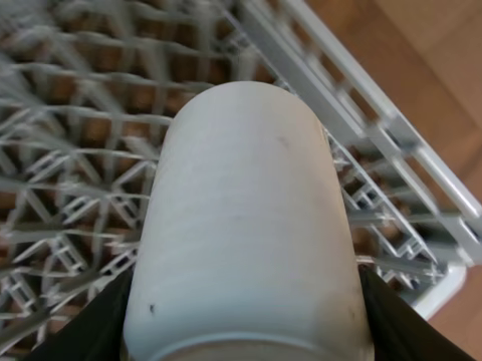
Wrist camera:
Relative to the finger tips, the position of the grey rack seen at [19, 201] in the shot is higher.
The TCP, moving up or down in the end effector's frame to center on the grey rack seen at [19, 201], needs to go 7 centimetres down.
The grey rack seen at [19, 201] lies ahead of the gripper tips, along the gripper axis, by 19 centimetres.
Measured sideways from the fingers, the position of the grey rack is 20 centimetres to the left.
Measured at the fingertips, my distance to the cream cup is 3 centimetres.
